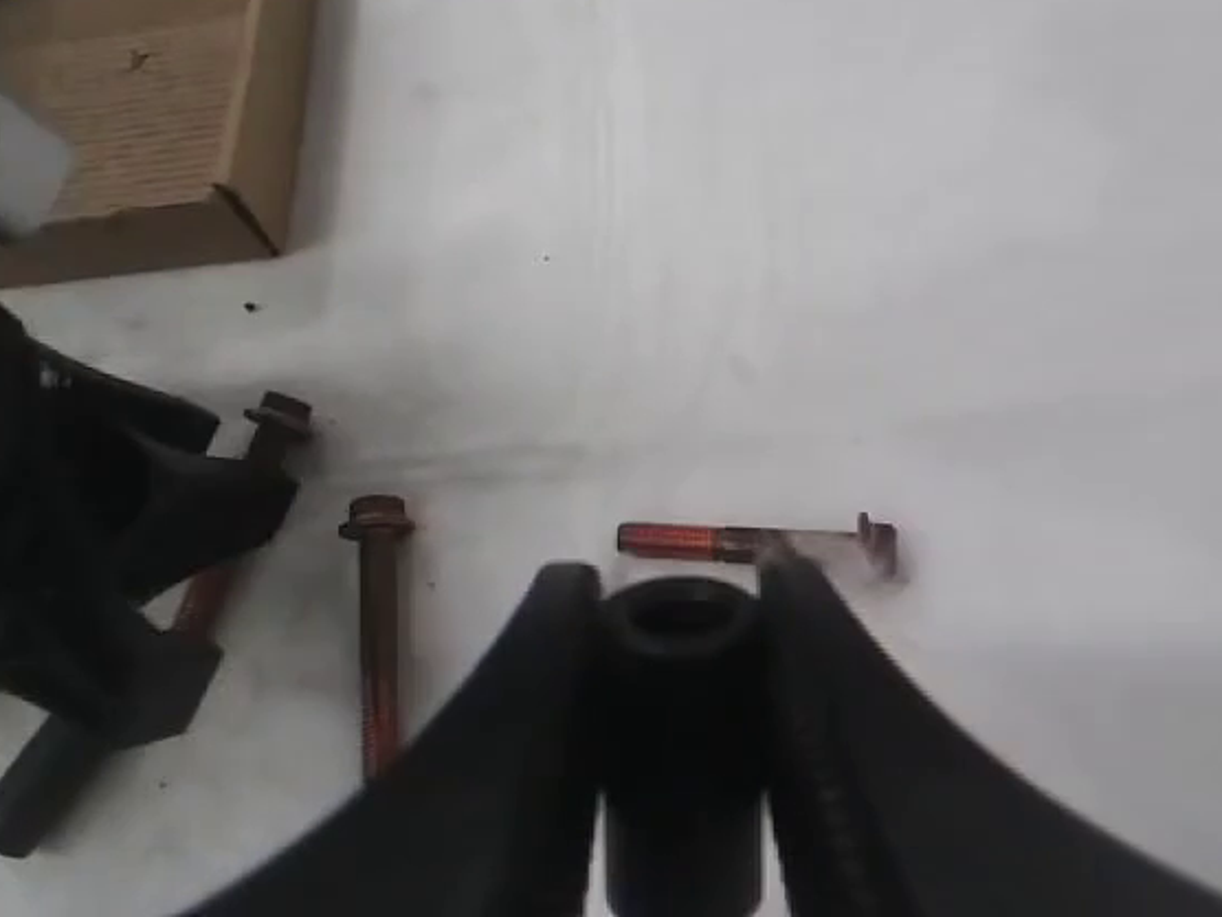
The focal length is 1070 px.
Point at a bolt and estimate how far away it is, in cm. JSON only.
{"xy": [376, 526], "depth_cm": 30.6}
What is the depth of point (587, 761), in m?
0.101
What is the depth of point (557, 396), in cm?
33.3
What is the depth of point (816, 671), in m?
0.091
